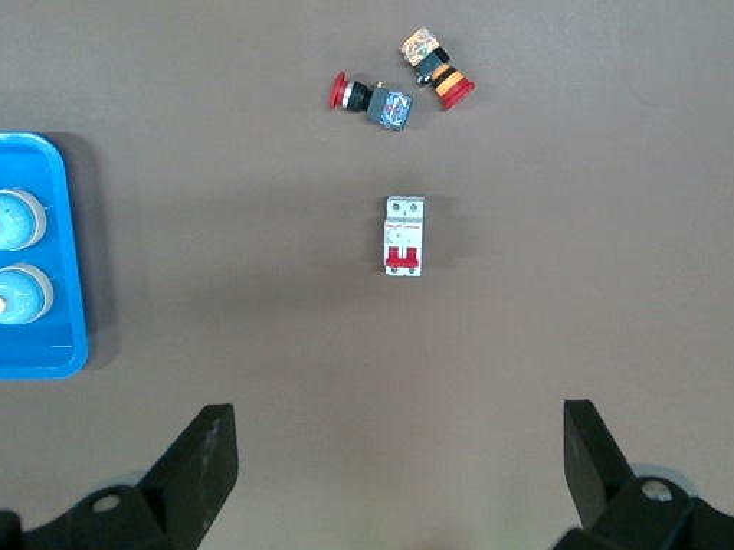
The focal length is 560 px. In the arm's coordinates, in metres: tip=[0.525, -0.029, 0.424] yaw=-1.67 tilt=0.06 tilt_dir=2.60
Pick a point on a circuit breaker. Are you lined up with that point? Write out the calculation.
Circuit breaker: pixel (405, 236)
Going straight down, the gripper lands at: (433, 196)
Error right in the picture ≈ -0.026 m
Error up in the picture ≈ -0.029 m
Picture right, in the arm's axes = (cos(yaw), sin(yaw)) = (cos(-1.67), sin(-1.67)) = (-0.099, -0.995)
Picture up, in the arm's axes = (-sin(yaw), cos(yaw)) = (0.995, -0.099)
Move = error right × picture right + error up × picture up = -0.026 × (-0.099, -0.995) + (-0.029) × (0.995, -0.099) = (-0.026, 0.029) m
Target = tip + move = (0.525, -0.029) + (-0.026, 0.029) = (0.499, 0.000) m
Distance to move = √((-0.026)² + 0.029²) = 0.039 m
Lined up (within 0.02 m)? 0.039 ≥ 0.02, so no
